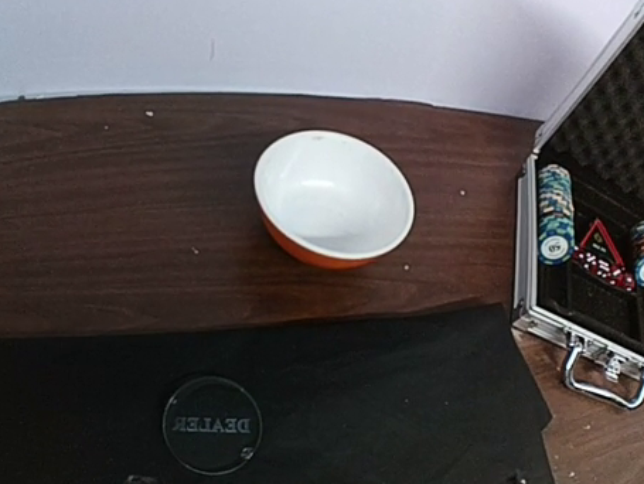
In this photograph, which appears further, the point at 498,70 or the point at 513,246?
the point at 498,70

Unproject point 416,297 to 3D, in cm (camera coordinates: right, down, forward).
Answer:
(7.5, 4.4, 36.9)

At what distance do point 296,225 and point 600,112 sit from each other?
0.332 metres

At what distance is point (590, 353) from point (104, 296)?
15.67 inches

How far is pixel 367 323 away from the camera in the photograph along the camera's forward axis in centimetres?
33.4

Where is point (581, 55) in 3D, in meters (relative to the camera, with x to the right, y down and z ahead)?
(0.330, -0.242, 0.519)

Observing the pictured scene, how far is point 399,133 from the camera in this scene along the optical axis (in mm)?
482

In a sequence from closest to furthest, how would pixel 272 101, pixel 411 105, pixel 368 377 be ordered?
pixel 368 377 → pixel 272 101 → pixel 411 105

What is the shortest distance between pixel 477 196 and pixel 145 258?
318 millimetres

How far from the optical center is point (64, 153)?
36.1 centimetres

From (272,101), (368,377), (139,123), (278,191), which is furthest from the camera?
(272,101)

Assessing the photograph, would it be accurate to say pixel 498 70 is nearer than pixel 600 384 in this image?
No

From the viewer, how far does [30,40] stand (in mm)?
361

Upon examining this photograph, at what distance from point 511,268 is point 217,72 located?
344mm

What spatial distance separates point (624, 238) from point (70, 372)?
1.829ft

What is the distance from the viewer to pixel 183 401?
269 mm

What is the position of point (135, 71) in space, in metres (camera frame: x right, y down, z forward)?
(-0.184, -0.170, 0.427)

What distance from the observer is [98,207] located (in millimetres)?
341

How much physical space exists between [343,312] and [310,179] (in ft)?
0.353

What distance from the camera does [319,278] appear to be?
1.168 feet

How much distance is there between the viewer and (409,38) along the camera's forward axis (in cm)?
46.8

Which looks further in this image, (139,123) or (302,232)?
(139,123)

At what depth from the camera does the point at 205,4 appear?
39.0 centimetres
